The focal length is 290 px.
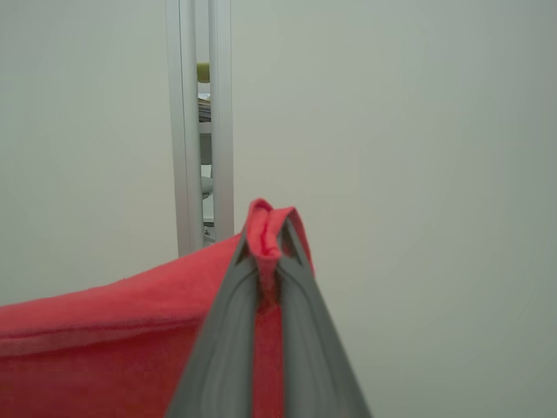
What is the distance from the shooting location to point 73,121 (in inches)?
16.60

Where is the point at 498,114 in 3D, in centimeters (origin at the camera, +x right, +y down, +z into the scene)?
(28.4, -12.2, 37.0)

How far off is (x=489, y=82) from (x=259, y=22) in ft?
0.995

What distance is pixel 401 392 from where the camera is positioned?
435mm

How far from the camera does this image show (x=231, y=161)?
1.360ft

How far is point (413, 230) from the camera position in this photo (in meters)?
0.400

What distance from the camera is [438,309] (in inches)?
16.21

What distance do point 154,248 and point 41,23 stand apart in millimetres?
363

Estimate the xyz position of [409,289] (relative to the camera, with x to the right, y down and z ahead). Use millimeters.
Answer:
(195, 120, 412)

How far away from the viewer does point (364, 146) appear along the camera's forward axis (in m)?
0.391

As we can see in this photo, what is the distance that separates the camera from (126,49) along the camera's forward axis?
400 millimetres

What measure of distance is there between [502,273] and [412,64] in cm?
31.7

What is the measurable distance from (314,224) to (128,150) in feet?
0.969

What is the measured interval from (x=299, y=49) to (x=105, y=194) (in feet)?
1.148

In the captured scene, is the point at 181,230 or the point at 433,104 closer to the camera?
the point at 433,104

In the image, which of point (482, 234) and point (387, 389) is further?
point (387, 389)

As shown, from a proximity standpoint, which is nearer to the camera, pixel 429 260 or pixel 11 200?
pixel 429 260

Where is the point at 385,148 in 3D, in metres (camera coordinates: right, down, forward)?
(0.145, -0.081, 0.389)

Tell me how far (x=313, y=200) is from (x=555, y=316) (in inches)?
15.85

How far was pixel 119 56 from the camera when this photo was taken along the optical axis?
1.322 ft

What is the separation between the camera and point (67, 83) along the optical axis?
415 mm
